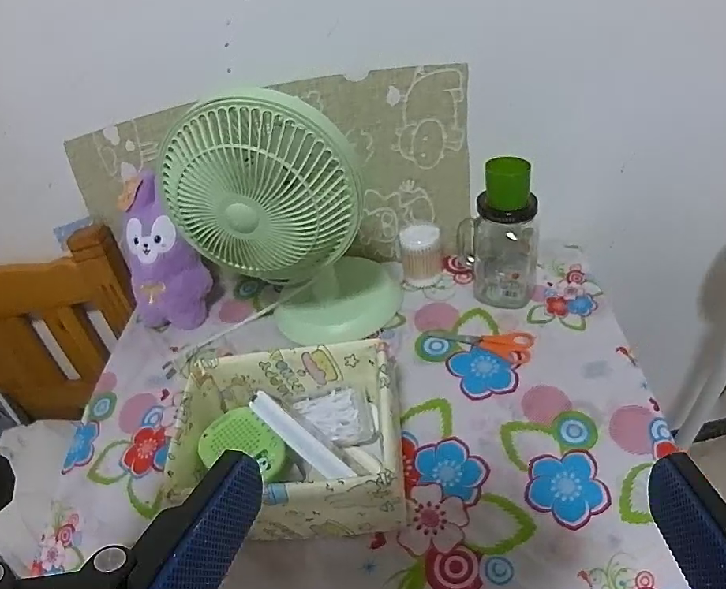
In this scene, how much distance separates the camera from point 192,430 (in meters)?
0.425

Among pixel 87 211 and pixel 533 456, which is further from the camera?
pixel 87 211

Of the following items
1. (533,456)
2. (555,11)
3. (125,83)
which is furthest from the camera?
(125,83)

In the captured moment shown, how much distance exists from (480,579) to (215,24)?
669mm

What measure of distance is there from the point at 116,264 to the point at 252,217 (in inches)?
16.09

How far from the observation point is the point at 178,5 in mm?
512

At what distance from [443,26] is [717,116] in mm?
432

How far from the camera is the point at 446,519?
39.5cm

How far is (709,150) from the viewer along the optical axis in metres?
0.584

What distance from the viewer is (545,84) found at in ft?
1.841

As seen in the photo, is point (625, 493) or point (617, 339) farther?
point (617, 339)

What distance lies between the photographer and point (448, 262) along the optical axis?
0.702m

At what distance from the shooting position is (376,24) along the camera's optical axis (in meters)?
0.530

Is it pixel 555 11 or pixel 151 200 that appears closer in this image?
pixel 555 11

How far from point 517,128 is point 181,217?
435mm

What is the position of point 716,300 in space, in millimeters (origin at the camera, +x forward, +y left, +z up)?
(759, -675, -3)

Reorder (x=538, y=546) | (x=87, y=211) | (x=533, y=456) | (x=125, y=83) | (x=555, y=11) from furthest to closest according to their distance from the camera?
(x=87, y=211) > (x=125, y=83) > (x=555, y=11) > (x=533, y=456) > (x=538, y=546)

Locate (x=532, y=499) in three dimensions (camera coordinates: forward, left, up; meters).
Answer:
(0.392, -0.148, -0.186)

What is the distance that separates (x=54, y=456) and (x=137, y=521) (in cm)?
27.9

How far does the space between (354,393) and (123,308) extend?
0.503 m

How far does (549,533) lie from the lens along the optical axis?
0.361 metres

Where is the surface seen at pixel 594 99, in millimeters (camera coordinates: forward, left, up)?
(565, -300, 270)

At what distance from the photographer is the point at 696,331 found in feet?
2.659
